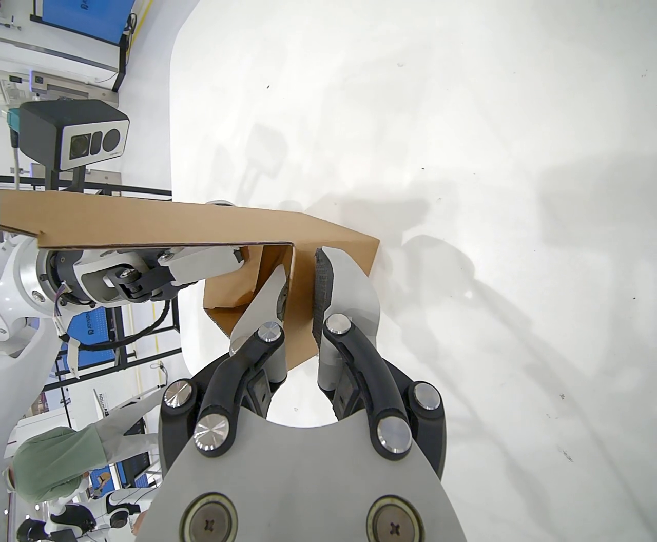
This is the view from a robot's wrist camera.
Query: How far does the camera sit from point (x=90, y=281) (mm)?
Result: About 165 mm from the camera.
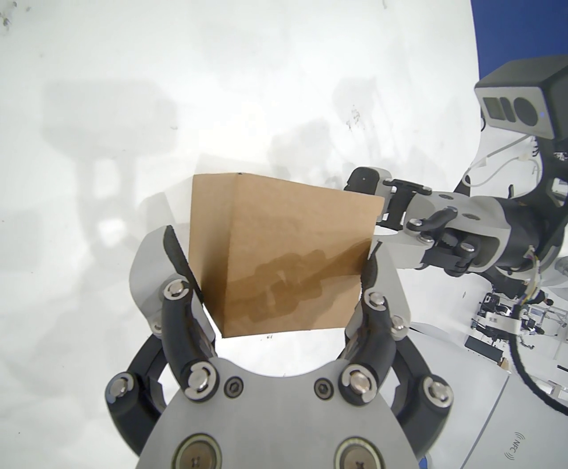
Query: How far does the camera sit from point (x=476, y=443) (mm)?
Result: About 261 mm from the camera.
